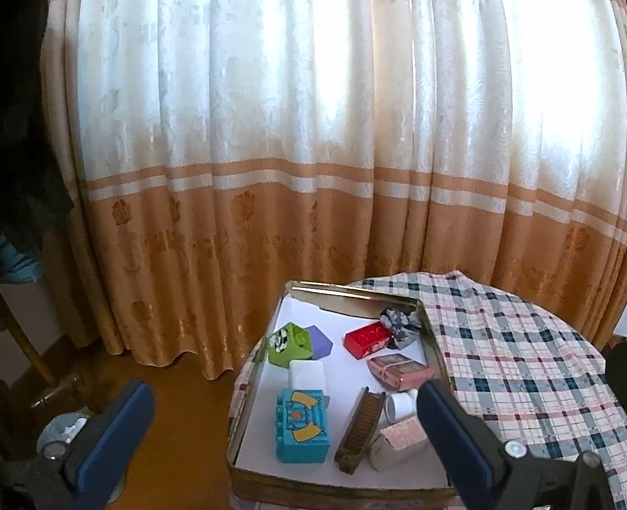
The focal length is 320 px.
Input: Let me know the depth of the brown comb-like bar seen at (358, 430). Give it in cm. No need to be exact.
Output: 25 centimeters
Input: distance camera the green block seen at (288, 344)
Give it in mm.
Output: 317 millimeters
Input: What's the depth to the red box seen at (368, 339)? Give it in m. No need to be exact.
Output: 0.37 meters
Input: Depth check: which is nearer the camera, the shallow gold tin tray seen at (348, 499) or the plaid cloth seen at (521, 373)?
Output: the shallow gold tin tray
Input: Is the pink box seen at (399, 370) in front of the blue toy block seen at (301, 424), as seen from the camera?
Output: no
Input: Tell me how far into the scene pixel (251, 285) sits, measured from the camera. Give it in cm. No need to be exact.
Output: 88 centimeters
